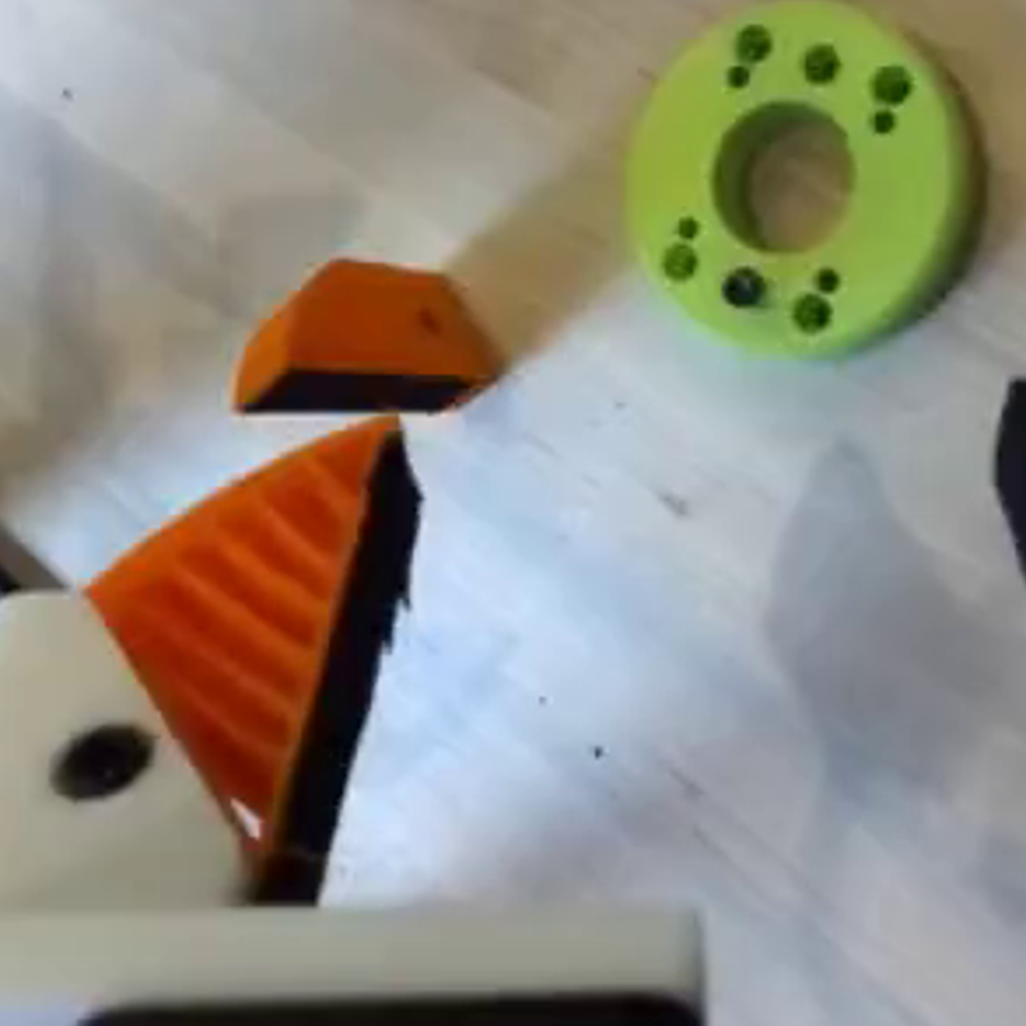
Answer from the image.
### what depth is the green disc at
A. 125.9 centimeters
B. 64.0 centimeters
C. 247.9 centimeters
D. 32.5 centimeters
D.

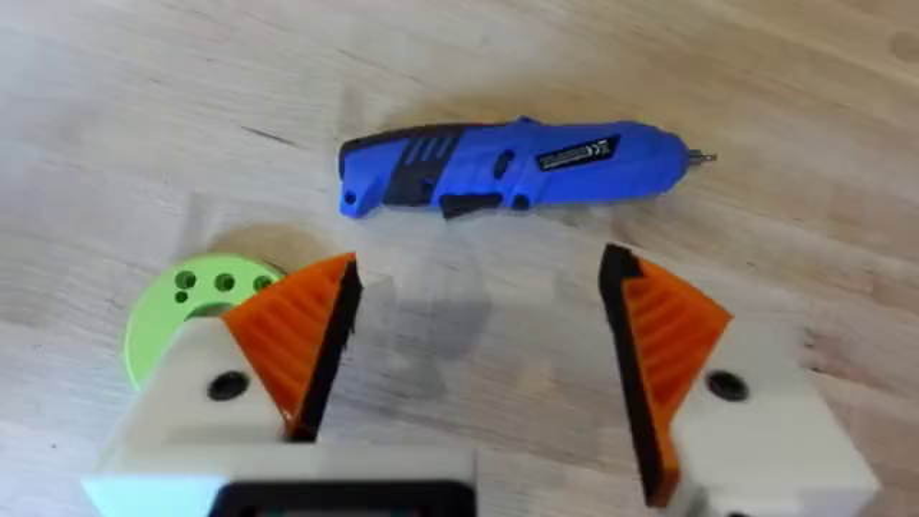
### what depth is the green disc at
A. 28.2 centimeters
B. 13.2 centimeters
A.

